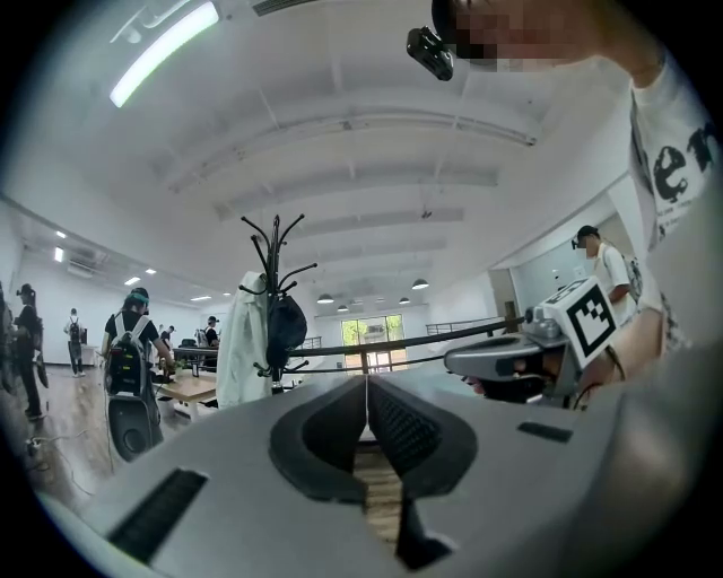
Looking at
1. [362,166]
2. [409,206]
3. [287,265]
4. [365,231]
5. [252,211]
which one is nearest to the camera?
[362,166]

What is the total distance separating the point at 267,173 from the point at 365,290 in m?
4.383

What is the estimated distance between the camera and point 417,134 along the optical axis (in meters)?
1.778

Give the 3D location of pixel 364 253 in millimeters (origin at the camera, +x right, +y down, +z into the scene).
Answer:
(49, -946, 4510)

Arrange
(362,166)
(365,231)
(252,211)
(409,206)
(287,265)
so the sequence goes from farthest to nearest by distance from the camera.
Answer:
(287,265), (365,231), (409,206), (252,211), (362,166)

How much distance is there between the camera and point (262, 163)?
1883 mm

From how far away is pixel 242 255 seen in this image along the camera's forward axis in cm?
359.6

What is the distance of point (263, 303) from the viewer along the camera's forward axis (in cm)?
71.0

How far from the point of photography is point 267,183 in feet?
7.417

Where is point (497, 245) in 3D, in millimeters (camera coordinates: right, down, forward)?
(3979, -1272, 4181)

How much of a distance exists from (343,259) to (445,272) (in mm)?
3445

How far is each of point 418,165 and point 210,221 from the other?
388.9 centimetres

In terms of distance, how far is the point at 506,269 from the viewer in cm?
453.4

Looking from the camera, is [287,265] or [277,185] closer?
[277,185]

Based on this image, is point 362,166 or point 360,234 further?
point 360,234

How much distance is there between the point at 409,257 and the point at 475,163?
10.143 feet

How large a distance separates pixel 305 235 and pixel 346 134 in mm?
2369

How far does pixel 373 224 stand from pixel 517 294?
487.2 centimetres

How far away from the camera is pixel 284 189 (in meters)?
2.490

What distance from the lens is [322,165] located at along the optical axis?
217.2cm

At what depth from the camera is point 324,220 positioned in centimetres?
349.8

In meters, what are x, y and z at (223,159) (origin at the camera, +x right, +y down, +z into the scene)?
(-1.821, -1.690, 1.531)

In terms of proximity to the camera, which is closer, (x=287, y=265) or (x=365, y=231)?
(x=365, y=231)
